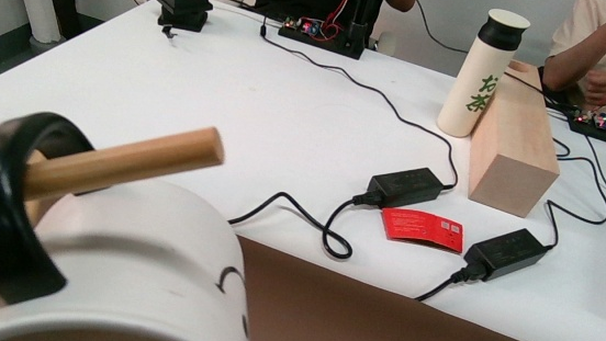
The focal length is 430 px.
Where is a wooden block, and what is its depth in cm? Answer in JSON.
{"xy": [514, 167], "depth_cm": 61.3}
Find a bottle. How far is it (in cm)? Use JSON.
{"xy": [492, 52], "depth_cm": 68.5}
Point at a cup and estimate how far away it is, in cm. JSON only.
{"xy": [147, 313], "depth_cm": 10.8}
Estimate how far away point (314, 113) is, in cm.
76.6
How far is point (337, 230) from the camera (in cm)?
57.4
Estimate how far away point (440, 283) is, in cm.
54.3
